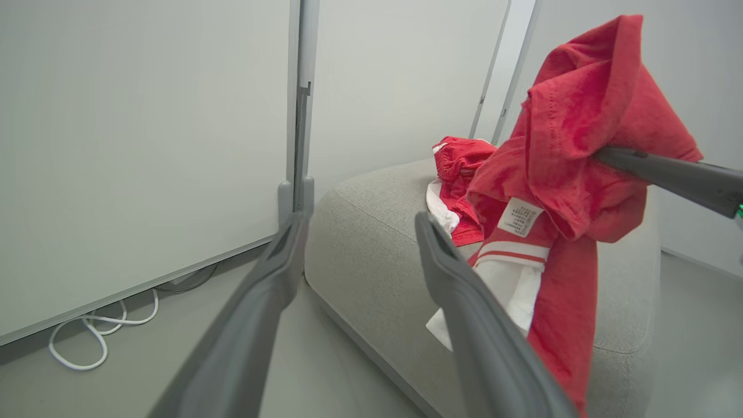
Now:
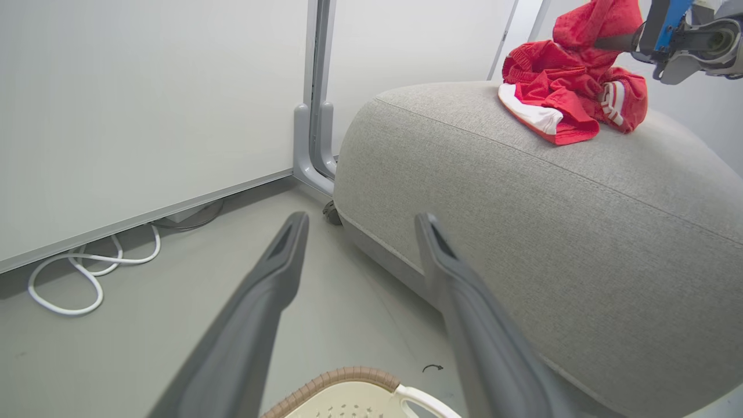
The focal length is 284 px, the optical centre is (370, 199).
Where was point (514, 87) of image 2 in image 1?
[440, 185]
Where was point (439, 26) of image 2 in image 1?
[413, 102]
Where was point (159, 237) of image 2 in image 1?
[158, 299]
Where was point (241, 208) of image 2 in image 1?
[231, 270]
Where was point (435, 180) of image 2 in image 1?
[369, 266]
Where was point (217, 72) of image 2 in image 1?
[210, 167]
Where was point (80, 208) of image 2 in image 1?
[95, 280]
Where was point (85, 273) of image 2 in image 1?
[94, 332]
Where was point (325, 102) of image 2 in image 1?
[306, 176]
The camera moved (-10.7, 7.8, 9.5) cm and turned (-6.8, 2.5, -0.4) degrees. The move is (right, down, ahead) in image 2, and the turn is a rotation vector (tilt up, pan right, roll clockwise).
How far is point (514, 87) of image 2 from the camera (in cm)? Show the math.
In image 1: (440, 185)
Lens distortion: small
With the camera's turn undone = (440, 185) rotated by (6.8, -2.5, 0.4) degrees = (428, 152)
Disparity in x = 428 − 514 = -86 px
Pixels from centre = 428 − 370 = 58 px
Depth = (focal length × move right − pixels from centre × move ahead) ÷ disparity = (284 × (-10.7) − 58 × 9.5) ÷ (-86) = (-3038.8 − 551) ÷ (-86) = -3589.8 ÷ (-86) = 41.7 cm
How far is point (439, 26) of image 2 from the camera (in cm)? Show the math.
In image 1: (413, 102)
Lens distortion: small
With the camera's turn undone = (413, 102) rotated by (6.8, -2.5, 0.4) degrees = (403, 64)
Disparity in y = 64 − 26 = 38 px
Pixels from centre = 64 − 199 = -135 px
Depth = (focal length × move down − pixels from centre × move ahead) ÷ disparity = (284 × 7.8 − (-135) × 9.5) ÷ 38 = (2215.2 − (-1282.5)) ÷ 38 = 3497.7 ÷ 38 = 92.0 cm
